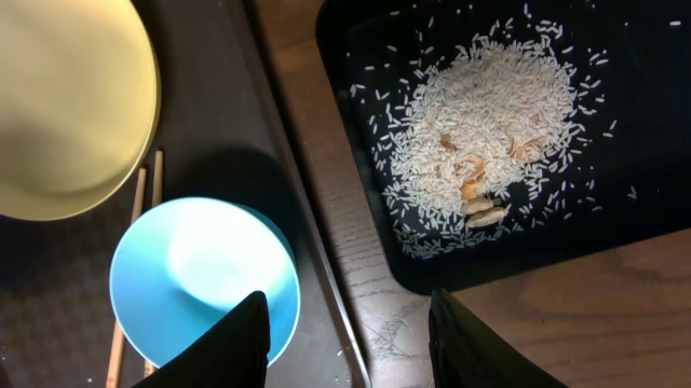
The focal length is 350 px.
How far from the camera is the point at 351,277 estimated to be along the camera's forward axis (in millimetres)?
259

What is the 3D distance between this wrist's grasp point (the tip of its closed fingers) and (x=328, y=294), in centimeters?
16.7

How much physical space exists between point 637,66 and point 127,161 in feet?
1.14

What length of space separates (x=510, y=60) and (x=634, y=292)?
186mm

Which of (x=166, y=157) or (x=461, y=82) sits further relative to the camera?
(x=166, y=157)

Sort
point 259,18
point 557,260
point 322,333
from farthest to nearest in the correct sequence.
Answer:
point 322,333, point 259,18, point 557,260

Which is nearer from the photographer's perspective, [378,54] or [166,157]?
[378,54]

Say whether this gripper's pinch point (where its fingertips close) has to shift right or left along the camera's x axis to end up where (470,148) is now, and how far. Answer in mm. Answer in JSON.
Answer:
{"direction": "right", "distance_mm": 82}

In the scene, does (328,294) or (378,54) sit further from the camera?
(328,294)

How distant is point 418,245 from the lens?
24.7 cm

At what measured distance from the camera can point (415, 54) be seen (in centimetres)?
22.9

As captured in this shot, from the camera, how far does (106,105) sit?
24.6 centimetres

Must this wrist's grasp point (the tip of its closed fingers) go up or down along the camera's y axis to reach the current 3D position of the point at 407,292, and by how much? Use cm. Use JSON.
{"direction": "down", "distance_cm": 3.9}

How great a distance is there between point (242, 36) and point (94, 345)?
26.5 centimetres

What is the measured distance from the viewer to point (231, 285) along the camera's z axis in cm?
26.0

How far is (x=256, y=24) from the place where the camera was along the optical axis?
236 millimetres

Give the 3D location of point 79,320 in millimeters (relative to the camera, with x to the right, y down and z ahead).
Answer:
(-208, 102, 274)

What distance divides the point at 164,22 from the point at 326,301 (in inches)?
8.92

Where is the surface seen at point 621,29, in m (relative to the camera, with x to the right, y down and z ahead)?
(0.175, -0.102, 0.218)

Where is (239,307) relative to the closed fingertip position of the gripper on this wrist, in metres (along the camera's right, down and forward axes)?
(-0.024, -0.008, -0.013)

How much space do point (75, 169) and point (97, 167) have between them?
19 mm

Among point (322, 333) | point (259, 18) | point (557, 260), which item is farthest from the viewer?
point (322, 333)

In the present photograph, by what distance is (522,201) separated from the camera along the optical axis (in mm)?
238

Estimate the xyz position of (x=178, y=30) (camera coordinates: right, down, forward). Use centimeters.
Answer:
(-11.2, -11.1, 23.8)

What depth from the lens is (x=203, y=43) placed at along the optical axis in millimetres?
238

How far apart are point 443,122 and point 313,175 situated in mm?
94

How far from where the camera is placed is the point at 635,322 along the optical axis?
0.815 feet
